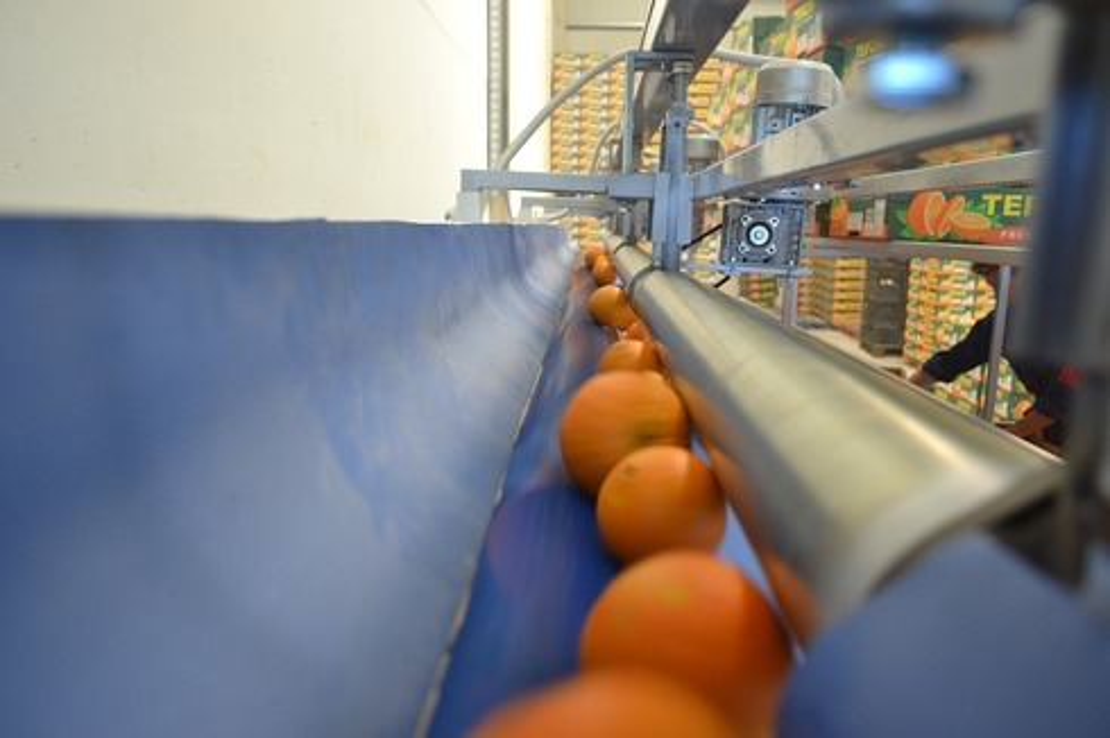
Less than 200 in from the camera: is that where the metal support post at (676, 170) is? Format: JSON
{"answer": true}
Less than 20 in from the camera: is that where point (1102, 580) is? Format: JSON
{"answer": false}
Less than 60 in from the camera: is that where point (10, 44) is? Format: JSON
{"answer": true}
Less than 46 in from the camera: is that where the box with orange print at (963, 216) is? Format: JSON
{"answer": false}
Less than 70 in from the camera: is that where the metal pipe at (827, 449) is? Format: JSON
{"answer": true}
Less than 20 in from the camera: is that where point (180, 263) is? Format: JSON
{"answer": false}
